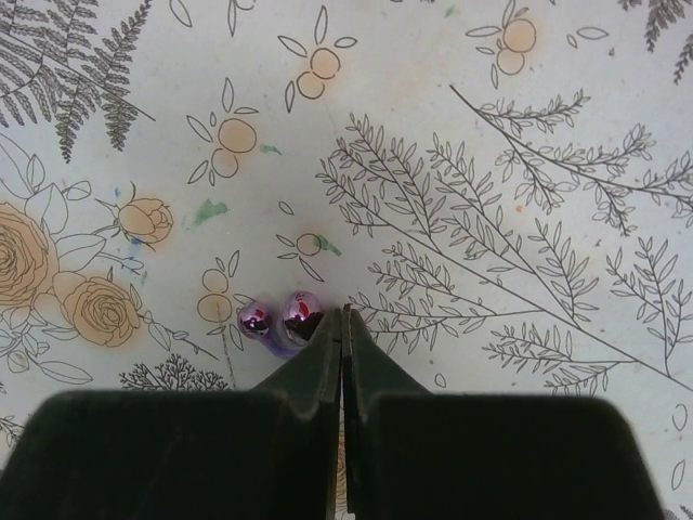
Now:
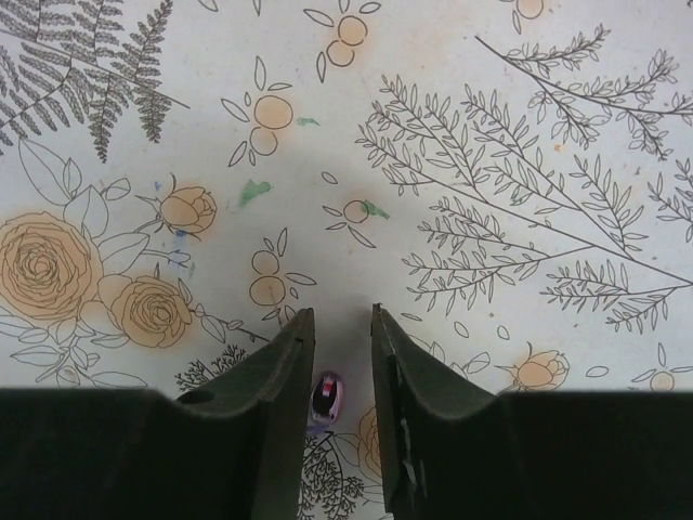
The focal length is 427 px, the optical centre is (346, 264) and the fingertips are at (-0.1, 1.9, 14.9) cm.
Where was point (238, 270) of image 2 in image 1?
[188, 284]
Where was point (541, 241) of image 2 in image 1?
[490, 298]
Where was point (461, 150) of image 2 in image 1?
[421, 198]
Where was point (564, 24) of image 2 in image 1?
[543, 84]
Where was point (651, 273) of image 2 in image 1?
[596, 344]
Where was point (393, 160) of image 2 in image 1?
[351, 199]
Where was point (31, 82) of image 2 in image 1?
[2, 75]
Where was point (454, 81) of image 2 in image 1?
[422, 128]
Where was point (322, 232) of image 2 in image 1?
[273, 259]
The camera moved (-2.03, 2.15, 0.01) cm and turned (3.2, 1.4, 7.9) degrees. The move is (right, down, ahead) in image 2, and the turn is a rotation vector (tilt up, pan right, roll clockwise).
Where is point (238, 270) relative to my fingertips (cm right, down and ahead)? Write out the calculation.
In image 1: (188, 284)
Lens distortion: small
With the camera's turn undone = (188, 284) rotated by (-3.2, -1.4, -7.9) degrees = (181, 331)
Disparity in y = 331 - 270 = 61 px
Pixels from centre = 331 - 264 = 67 px
Depth = (focal length × move down - pixels from centre × move ahead) / disparity = (427 × 2.15 - 67 × 0.01) / 61 = (918.05 - 0.67) / 61 = 917.38 / 61 = 15.0 cm
Right of the camera = (x - centre x) × depth / focal length = (238 - 346) × 15.0 / 427 = -3.8 cm
Down from the camera = (y - centre y) × depth / focal length = (270 - 264) × 15.0 / 427 = 0.2 cm
From the fingertips = (right, down, depth) - fingertips = (-3.8, 0.2, 15.0) - (-0.1, 1.9, 14.9) = (-3.7, -1.7, 0.1) cm
Between the fingers? maybe
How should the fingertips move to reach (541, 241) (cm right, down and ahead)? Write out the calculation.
In image 1: (490, 298)
Lens distortion: small
With the camera's turn undone = (490, 298) rotated by (-3.2, -1.4, -7.9) degrees = (484, 302)
Disparity in y = 302 - 241 = 61 px
Pixels from centre = 302 - 264 = 38 px
Depth = (focal length × move down - pixels from centre × move ahead) / disparity = (427 × 2.15 - 38 × 0.01) / 61 = (918.05 - 0.38) / 61 = 917.67 / 61 = 15.0 cm
Right of the camera = (x - centre x) × depth / focal length = (541 - 346) × 15.0 / 427 = 6.9 cm
Down from the camera = (y - centre y) × depth / focal length = (241 - 264) × 15.0 / 427 = -0.8 cm
From the fingertips = (right, down, depth) - fingertips = (6.9, -0.8, 15.0) - (-0.1, 1.9, 14.9) = (7.0, -2.7, 0.1) cm
Between the fingers? no
